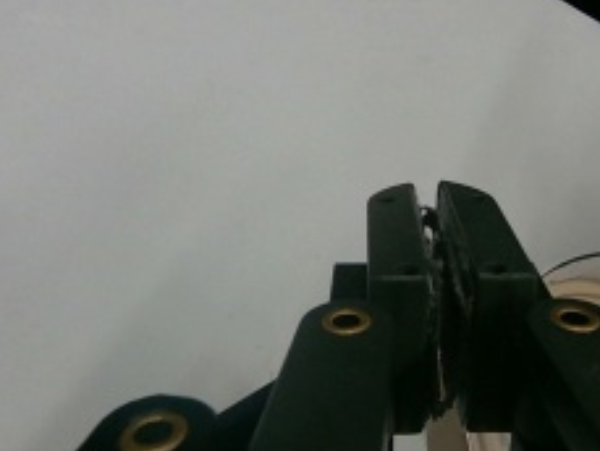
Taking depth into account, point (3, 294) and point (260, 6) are 19.5 centimeters apart.
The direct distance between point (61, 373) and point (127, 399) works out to 2.1 centimeters.
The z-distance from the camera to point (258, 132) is 26.0 centimeters.
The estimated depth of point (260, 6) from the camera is 31.1 centimeters.
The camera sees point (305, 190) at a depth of 24.8 centimeters.
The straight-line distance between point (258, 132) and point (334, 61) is 7.2 centimeters.
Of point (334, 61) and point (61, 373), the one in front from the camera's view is point (61, 373).
